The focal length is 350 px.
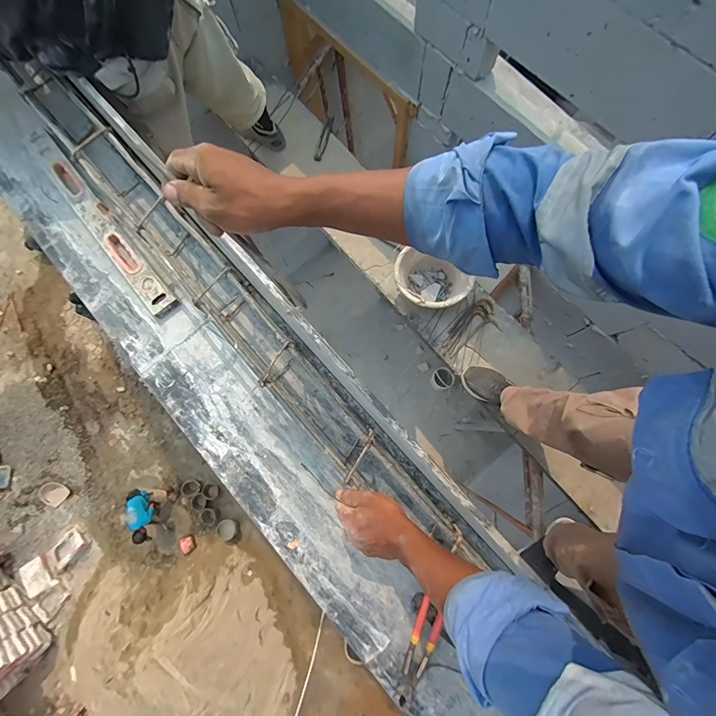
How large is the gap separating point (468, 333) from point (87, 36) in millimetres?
1205

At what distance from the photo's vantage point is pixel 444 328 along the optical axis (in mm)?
1268

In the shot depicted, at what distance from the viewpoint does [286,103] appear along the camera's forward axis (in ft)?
4.658

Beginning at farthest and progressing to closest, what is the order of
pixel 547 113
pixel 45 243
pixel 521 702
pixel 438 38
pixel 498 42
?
1. pixel 547 113
2. pixel 438 38
3. pixel 498 42
4. pixel 45 243
5. pixel 521 702

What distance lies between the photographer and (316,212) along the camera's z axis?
0.325 metres

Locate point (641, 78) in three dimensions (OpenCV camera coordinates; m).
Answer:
(0.609, -0.600, 0.748)

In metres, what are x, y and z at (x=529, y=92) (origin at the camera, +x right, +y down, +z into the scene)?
(0.671, -1.040, 1.363)

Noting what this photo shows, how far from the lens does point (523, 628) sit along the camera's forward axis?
0.323 metres

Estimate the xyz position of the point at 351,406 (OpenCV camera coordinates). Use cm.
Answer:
(-1.3, 10.1, 71.7)

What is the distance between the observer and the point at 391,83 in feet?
4.158

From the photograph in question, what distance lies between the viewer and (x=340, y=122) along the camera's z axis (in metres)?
1.988

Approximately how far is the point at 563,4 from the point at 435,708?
1396mm

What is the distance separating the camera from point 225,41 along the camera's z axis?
91.9 centimetres

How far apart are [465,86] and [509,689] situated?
1369 mm

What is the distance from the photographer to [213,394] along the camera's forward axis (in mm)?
728

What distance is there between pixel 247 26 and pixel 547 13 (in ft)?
3.963

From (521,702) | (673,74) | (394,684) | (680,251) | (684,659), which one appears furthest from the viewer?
(673,74)

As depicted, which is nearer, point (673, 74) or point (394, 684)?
point (394, 684)

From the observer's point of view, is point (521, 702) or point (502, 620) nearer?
point (521, 702)

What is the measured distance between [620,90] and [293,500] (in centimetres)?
116.1

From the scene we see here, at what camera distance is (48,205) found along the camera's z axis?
81.5 centimetres

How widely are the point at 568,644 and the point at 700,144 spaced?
0.391 metres

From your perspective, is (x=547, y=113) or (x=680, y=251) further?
(x=547, y=113)
